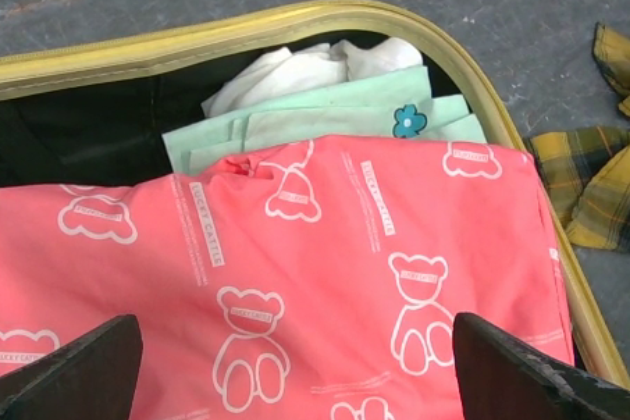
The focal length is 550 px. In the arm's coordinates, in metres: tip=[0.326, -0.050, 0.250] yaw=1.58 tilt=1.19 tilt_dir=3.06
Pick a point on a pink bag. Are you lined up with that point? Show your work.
Pink bag: pixel (295, 281)
Where the gripper would land if it went straight down: (238, 366)
Gap right in the image ≈ 0.026 m
Gap up in the image ≈ 0.042 m
Image right, in the arm's axes = (cos(yaw), sin(yaw)) = (cos(1.58), sin(1.58)) = (-0.009, 1.000)
Image up, in the arm's axes = (-sin(yaw), cos(yaw)) = (-1.000, -0.009)
Move = gap right * image right + gap up * image up = 0.026 * (-0.009, 1.000) + 0.042 * (-1.000, -0.009) = (-0.042, 0.026) m
Target = tip + move = (0.326, -0.050) + (-0.042, 0.026) = (0.284, -0.024) m
Distance to move = sqrt((-0.042)^2 + 0.026^2) = 0.049 m
Lined up (within 0.02 m)? 0.049 >= 0.02, so no
